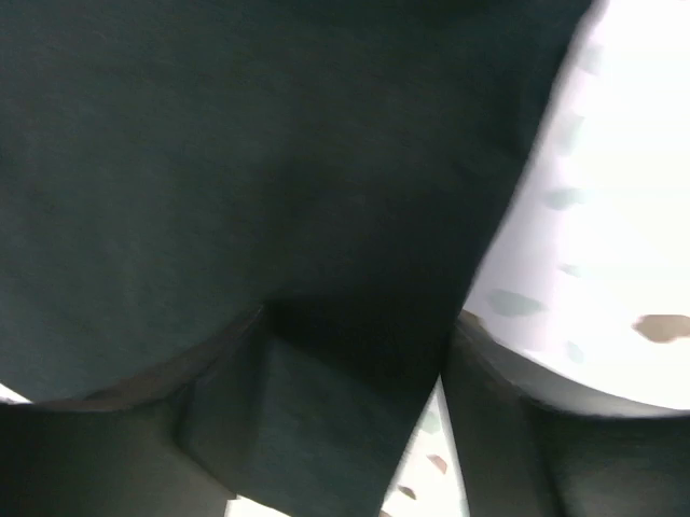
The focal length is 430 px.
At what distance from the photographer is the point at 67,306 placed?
190 millimetres

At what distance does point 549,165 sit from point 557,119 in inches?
0.49

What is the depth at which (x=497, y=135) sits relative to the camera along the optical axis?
113 millimetres

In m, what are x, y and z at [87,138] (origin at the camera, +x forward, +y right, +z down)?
(0.153, -0.097, -0.046)

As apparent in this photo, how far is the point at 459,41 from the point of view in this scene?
0.348ft

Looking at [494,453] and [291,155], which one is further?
[291,155]

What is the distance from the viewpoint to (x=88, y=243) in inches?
6.83

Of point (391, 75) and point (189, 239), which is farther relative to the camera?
point (189, 239)

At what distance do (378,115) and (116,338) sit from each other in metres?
0.151

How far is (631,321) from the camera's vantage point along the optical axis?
0.129m

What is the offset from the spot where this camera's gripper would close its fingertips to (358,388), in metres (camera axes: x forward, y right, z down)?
(0.008, 0.003, 0.028)

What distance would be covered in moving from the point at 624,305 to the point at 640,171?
0.041 metres

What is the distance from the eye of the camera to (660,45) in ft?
0.325

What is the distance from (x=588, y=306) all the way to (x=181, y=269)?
14.2cm

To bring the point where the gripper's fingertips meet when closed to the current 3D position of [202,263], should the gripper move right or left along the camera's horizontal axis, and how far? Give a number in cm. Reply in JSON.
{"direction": "left", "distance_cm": 5.4}

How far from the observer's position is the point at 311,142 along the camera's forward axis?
127 millimetres

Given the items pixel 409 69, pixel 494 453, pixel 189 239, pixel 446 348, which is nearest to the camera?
pixel 494 453

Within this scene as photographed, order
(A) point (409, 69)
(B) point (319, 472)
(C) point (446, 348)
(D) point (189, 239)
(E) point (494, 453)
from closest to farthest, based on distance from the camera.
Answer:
(E) point (494, 453) < (A) point (409, 69) < (C) point (446, 348) < (D) point (189, 239) < (B) point (319, 472)

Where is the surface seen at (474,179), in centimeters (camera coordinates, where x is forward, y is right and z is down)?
(11.9, 3.4, -2.4)

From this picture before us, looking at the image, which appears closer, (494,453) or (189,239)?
(494,453)

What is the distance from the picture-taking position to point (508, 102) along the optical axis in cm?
10.9

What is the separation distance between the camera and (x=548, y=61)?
4.17 inches

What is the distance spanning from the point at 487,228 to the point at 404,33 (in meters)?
0.058

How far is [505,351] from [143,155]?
0.437 ft

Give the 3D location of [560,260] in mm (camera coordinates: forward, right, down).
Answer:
(128, 63, -2)

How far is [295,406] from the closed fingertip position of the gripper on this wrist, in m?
0.048

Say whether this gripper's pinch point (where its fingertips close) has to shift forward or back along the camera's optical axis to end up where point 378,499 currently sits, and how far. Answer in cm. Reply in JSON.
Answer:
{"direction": "forward", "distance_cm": 3.1}
